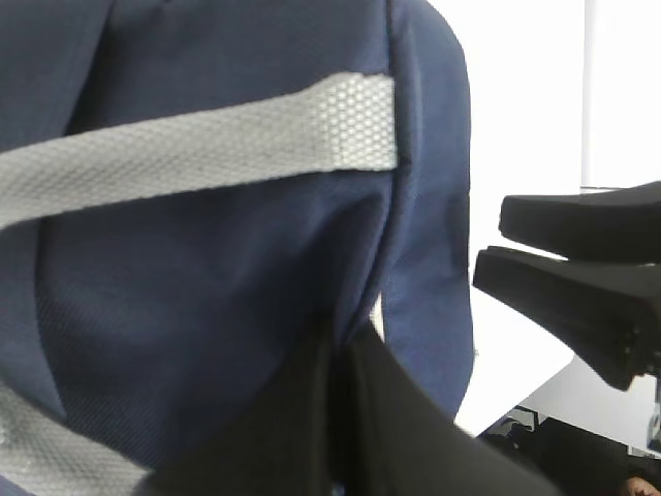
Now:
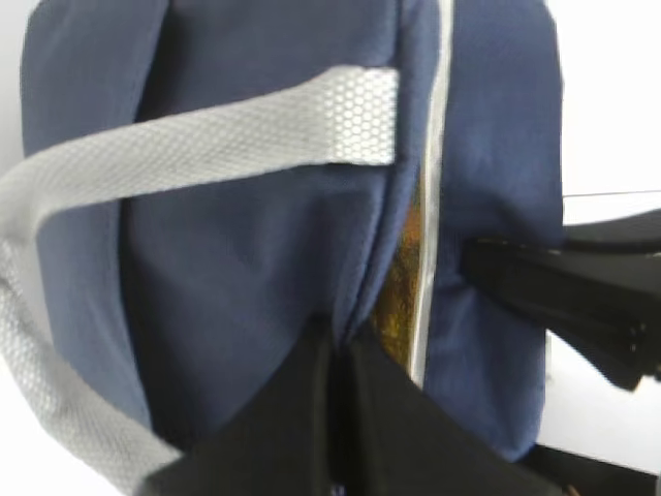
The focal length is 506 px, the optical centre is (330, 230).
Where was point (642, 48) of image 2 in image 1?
out of view
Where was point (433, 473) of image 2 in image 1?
on the gripper
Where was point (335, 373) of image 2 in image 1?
on the gripper
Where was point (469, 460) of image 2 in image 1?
on the gripper
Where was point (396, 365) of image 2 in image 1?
on the gripper
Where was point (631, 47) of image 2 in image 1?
out of view
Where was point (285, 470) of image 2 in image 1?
on the gripper
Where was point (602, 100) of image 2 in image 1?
out of view
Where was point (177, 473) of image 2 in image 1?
on the gripper
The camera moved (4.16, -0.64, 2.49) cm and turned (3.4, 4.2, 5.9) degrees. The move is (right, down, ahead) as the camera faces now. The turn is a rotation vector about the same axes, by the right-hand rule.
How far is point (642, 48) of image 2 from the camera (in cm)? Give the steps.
In image 1: out of view, so can't triangulate
Depth ≈ 60.0 cm
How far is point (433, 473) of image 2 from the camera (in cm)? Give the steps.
In image 1: it moves with the camera, so can't triangulate
Depth ≈ 6.0 cm
